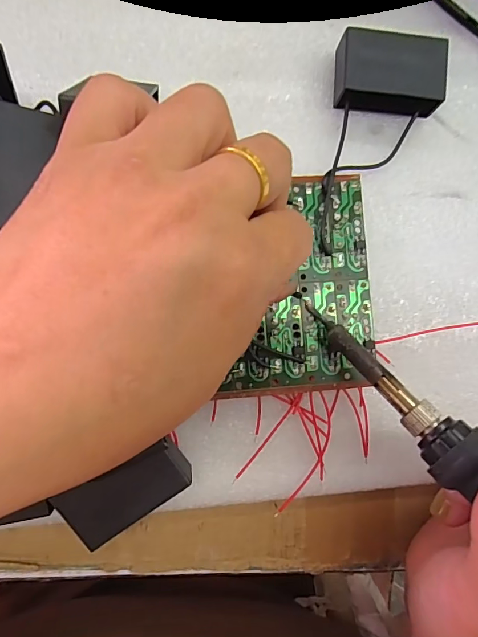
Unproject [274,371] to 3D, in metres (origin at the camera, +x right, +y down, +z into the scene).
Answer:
(0.015, 0.023, 0.178)

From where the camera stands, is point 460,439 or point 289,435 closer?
point 460,439

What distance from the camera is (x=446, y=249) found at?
8.01 inches

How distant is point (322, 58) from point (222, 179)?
0.135 m

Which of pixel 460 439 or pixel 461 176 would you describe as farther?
pixel 461 176

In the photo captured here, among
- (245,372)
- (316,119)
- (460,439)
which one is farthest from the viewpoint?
(316,119)

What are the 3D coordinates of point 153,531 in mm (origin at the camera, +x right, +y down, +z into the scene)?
(-39, 98, 190)

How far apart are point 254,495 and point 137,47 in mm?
213

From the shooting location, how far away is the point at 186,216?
0.326 feet

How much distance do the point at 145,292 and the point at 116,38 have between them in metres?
0.161

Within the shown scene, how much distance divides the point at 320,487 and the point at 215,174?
14.8cm

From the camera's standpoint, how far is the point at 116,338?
0.301 feet

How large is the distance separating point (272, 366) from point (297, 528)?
0.083 metres

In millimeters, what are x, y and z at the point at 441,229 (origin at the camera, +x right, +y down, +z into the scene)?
(100, -44, 204)

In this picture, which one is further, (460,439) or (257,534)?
(257,534)

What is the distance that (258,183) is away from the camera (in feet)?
0.380

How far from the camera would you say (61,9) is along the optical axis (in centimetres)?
18.9

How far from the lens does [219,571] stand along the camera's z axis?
0.193 metres

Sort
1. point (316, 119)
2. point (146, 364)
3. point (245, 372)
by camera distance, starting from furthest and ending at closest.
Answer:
point (316, 119) → point (245, 372) → point (146, 364)

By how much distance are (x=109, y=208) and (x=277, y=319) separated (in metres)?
0.097

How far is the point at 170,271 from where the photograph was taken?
0.095 meters

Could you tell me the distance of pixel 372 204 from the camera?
0.201 meters

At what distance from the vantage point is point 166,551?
190 millimetres
